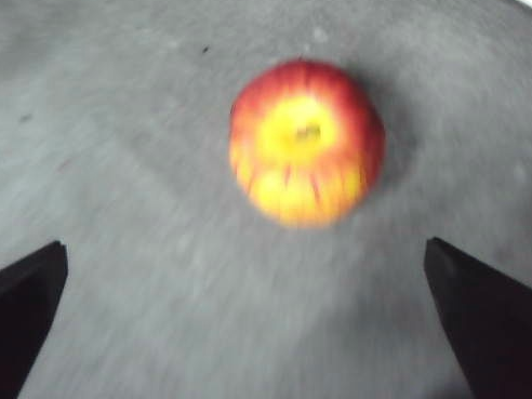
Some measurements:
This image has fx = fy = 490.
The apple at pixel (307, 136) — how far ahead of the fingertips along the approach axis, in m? ~0.089 m
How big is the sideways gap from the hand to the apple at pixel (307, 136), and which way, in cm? 2.6 cm right
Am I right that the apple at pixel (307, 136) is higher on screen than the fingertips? yes
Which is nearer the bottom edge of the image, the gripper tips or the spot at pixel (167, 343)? the spot at pixel (167, 343)
